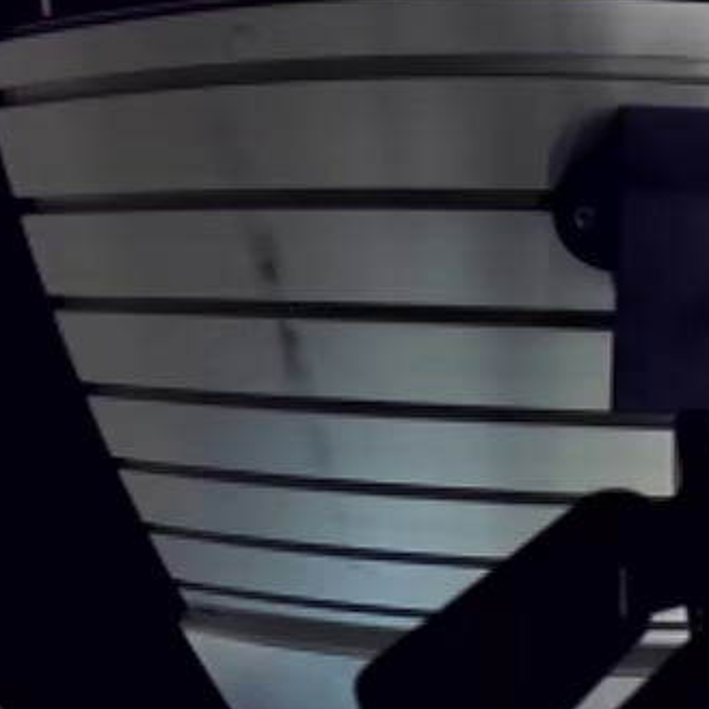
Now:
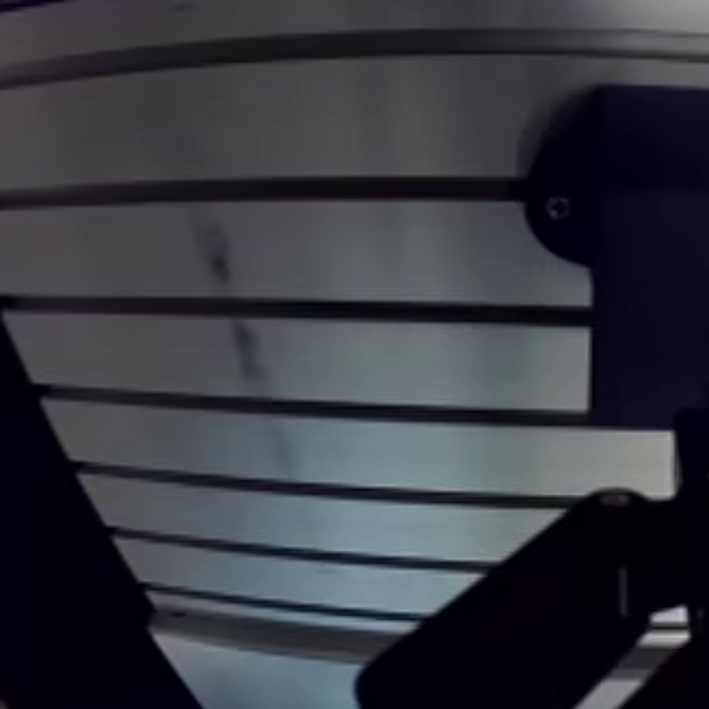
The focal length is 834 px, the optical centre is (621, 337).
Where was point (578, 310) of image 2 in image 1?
[602, 314]
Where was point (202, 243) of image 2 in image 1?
[251, 247]
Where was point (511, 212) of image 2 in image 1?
[541, 222]
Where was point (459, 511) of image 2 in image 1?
[486, 507]
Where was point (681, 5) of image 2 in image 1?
[695, 33]
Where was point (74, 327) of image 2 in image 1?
[125, 327]
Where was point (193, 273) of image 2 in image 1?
[242, 276]
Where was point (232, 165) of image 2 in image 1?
[284, 175]
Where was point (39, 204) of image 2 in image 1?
[97, 209]
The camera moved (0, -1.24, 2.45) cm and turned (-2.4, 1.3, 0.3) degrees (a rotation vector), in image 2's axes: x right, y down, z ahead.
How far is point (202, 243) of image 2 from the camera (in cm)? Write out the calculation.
In image 1: (251, 247)
Lens distortion: too large to triangulate
Depth by eye ≈ 27.1 cm
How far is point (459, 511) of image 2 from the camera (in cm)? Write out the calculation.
In image 1: (486, 507)
Lens distortion: small
With the camera's turn undone = (486, 507) rotated by (2.4, -1.3, -0.3) degrees = (468, 472)
Disparity in y = 472 − 511 = -39 px
Pixels from centre = 472 − 337 = 135 px
Depth = (focal length × move down − pixels from centre × move ahead) / disparity = (834 × (-1.24) − 135 × 2.45) / (-39) = (-1034.16 − 330.75) / (-39) = -1364.91 / (-39) = 35.0 cm
